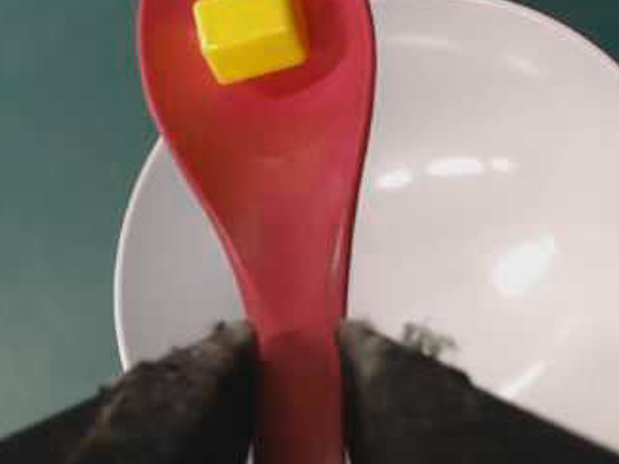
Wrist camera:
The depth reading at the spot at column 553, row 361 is 13.5 in.
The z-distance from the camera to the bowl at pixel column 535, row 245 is 14.0 in.
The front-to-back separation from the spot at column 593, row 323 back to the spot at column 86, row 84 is 3.6 in.
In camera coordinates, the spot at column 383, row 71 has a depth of 14.0 in.
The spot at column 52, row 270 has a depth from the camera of 16.3 in.
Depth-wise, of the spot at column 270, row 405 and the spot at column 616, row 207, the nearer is the spot at column 270, row 405.
